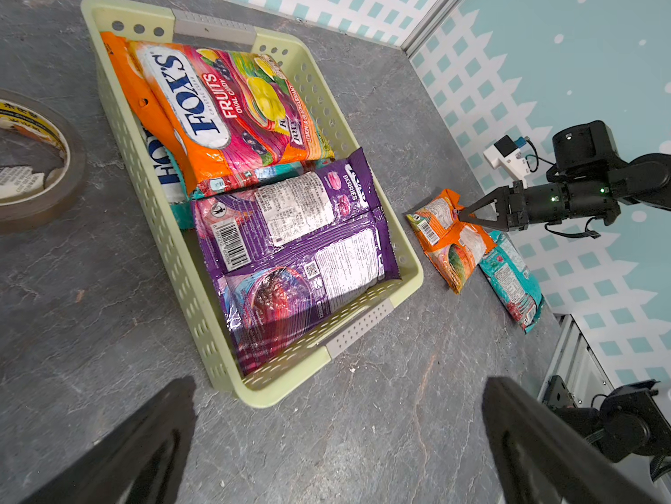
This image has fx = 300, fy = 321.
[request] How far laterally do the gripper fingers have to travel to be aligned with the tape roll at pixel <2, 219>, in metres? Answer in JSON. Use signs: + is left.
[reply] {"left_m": 0.215}
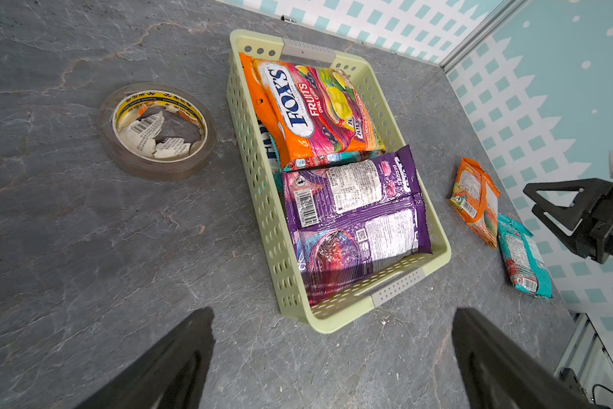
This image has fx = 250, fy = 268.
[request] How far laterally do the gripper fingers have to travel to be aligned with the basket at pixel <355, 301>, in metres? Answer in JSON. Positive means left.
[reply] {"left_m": -0.023}
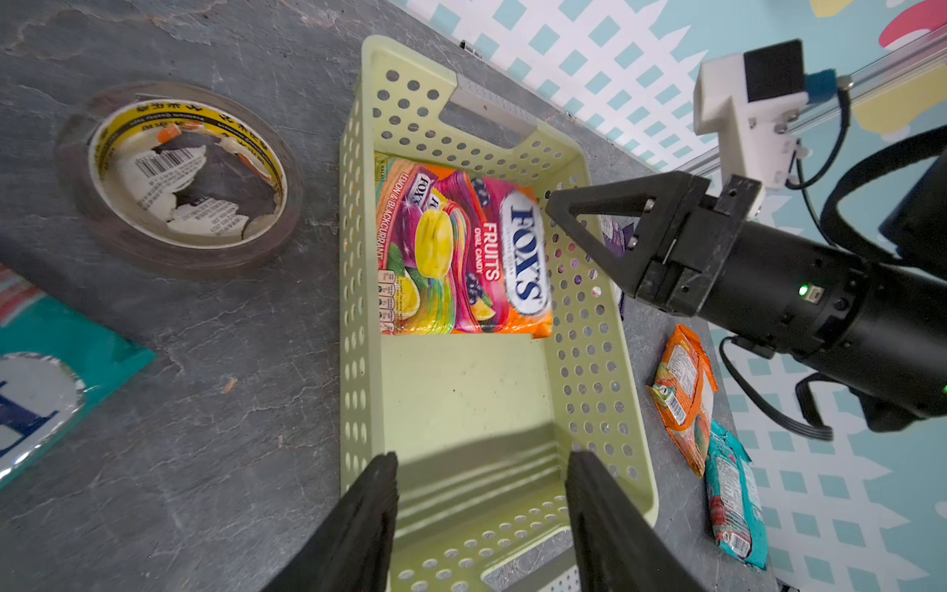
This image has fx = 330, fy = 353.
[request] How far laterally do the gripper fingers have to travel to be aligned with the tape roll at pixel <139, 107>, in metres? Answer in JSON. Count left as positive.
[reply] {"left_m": 0.174}
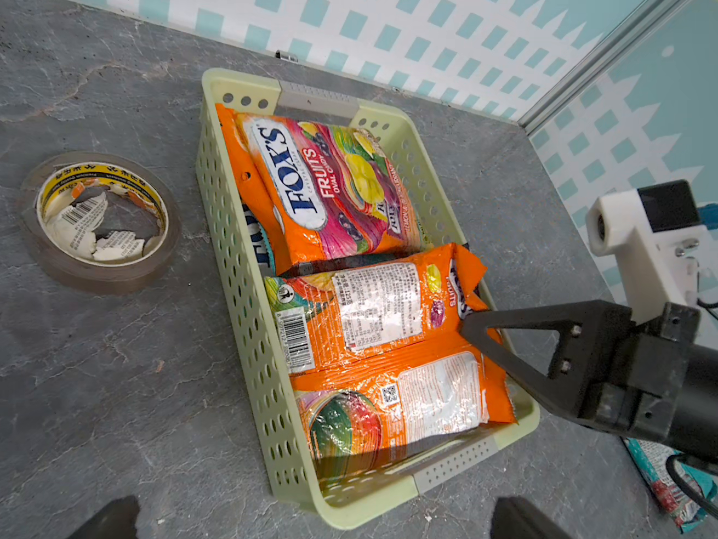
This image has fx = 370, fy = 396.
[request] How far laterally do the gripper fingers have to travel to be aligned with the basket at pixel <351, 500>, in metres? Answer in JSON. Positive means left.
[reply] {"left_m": -0.022}
